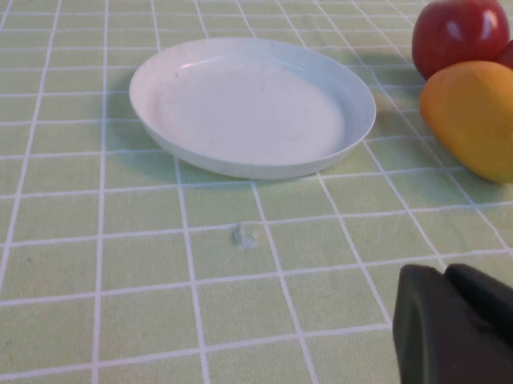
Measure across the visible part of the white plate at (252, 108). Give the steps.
Real size ≈ 17.9 cm
Opposite edges: (130, 94), (372, 122)
Size in pixels = √((372 - 130)² + (122 - 94)²) = 244 px
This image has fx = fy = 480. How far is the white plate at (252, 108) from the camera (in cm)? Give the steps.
Depth = focal length · real size / size in pixels = 480 · 17.9 / 244 = 35.2 cm
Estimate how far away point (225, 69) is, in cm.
42.7
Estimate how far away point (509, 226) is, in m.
0.309
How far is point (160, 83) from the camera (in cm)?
39.1
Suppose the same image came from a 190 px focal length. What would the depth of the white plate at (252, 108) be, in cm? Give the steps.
Depth = focal length · real size / size in pixels = 190 · 17.9 / 244 = 13.9 cm
